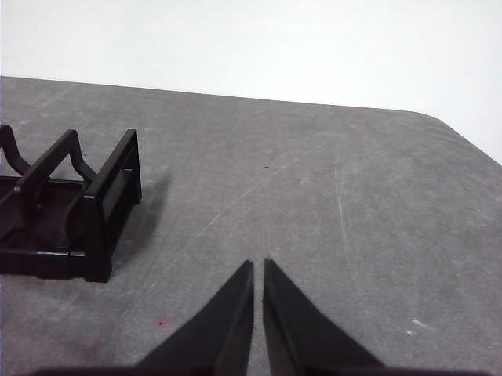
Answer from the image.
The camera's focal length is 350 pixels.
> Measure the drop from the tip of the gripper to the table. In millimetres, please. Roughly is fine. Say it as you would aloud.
one hundred twenty-seven millimetres
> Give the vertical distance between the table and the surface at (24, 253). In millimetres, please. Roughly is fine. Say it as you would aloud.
twenty millimetres
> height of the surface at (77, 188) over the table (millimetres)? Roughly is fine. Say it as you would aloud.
seventeen millimetres
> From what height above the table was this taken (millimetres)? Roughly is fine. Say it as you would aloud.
two hundred fifteen millimetres
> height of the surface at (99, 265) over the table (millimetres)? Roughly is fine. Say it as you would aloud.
sixteen millimetres
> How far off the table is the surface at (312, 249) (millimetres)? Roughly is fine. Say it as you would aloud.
zero millimetres
